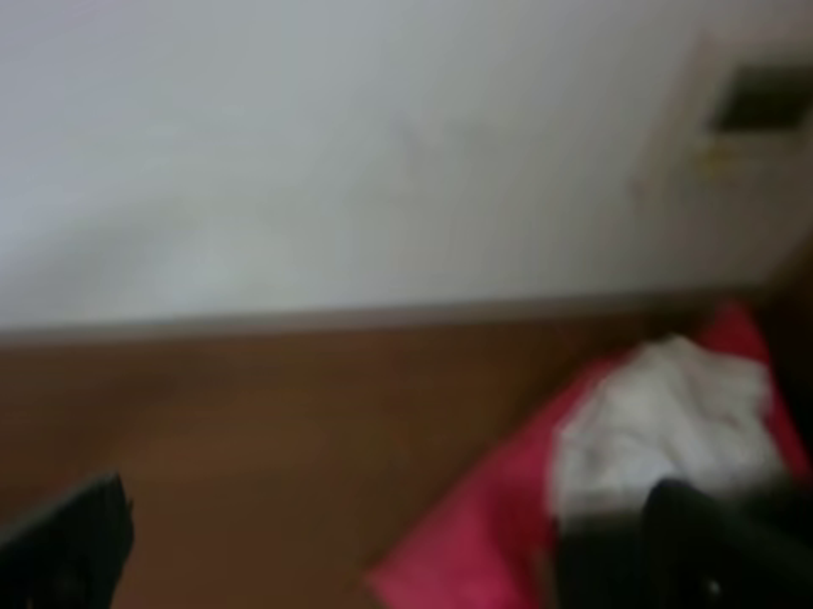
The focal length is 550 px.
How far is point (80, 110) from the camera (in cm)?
33.7
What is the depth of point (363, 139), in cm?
38.1
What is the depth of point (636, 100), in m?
0.384
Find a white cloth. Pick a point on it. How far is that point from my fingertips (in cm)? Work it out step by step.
Where the fingertips would meet: at (383, 504), depth: about 9.5 cm
White cloth: at (666, 422), depth: about 41.0 cm
Forward = object depth - fingertip depth = 41.0 - 9.5 = 31.5 cm
Right of the fingertips: about 21.1 cm
Down from the fingertips: about 5.5 cm
Total distance = sqrt(forward^2 + right^2 + down^2) = sqrt(31.5^2 + 21.1^2 + 5.5^2) = 38.3 cm
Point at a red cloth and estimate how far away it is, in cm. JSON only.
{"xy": [459, 565], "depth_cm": 36.6}
